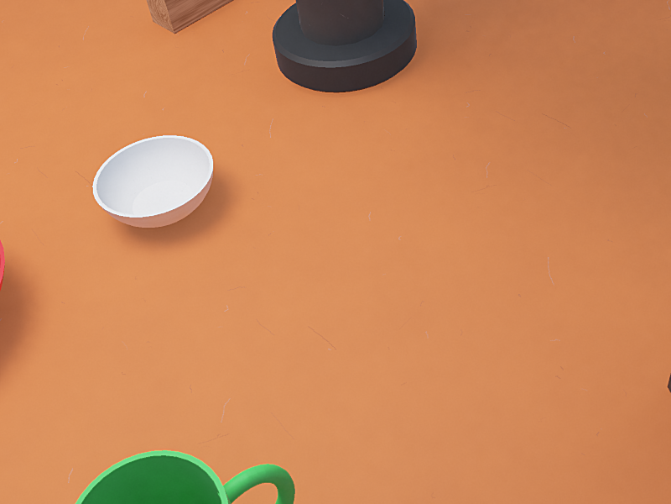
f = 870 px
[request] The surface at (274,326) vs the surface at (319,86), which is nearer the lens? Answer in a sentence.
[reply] Of the two, the surface at (274,326) and the surface at (319,86), the one nearest the camera is the surface at (274,326).
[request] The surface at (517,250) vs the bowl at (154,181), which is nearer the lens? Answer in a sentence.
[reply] Of the two, the surface at (517,250) and the bowl at (154,181), the one nearest the camera is the surface at (517,250).
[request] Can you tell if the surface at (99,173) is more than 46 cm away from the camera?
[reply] Yes
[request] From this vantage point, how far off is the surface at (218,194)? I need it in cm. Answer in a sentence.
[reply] The surface at (218,194) has a depth from the camera of 74.3 cm.
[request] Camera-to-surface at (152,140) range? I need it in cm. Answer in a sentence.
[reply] The picture puts the surface at (152,140) at a depth of 75.1 cm.
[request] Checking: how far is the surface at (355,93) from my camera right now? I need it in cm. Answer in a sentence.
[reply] From the viewpoint of this photo, the surface at (355,93) is 81.8 cm away.
